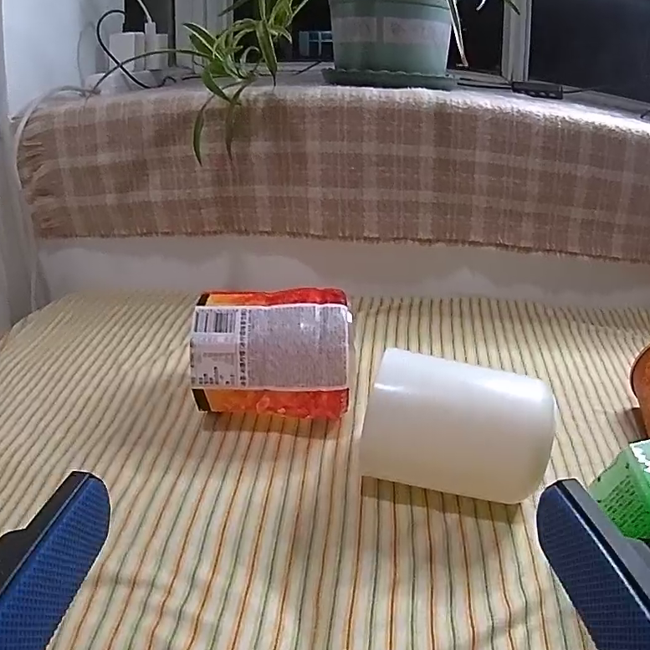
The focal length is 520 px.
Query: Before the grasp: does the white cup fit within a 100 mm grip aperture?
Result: Yes
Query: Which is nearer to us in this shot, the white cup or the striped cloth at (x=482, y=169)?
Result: The white cup
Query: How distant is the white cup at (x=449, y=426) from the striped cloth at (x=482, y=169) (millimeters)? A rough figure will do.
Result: About 266 mm
